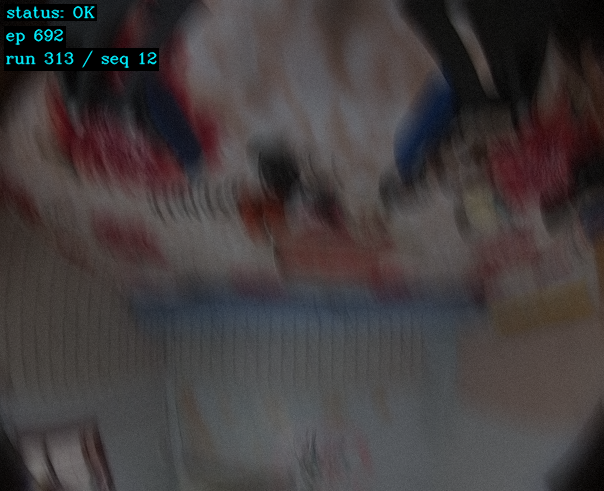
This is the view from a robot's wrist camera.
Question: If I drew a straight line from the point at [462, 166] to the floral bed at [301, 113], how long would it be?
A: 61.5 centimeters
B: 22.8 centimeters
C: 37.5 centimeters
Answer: B

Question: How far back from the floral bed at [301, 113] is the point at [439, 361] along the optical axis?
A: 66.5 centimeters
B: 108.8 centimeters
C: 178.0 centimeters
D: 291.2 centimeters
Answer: B

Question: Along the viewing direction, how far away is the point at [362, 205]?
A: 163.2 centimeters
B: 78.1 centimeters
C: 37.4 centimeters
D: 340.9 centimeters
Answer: C

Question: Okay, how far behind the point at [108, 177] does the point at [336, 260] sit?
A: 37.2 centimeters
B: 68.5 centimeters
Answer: A

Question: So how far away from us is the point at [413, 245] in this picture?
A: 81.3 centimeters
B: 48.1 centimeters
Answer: B

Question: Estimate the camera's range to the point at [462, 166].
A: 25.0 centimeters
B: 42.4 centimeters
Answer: A

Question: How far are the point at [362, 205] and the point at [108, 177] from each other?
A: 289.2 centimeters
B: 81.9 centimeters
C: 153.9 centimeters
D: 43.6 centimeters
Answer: D

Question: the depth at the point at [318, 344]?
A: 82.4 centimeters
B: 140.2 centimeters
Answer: B

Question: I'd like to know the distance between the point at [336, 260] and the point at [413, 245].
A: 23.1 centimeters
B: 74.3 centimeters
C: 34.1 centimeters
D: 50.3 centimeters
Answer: A

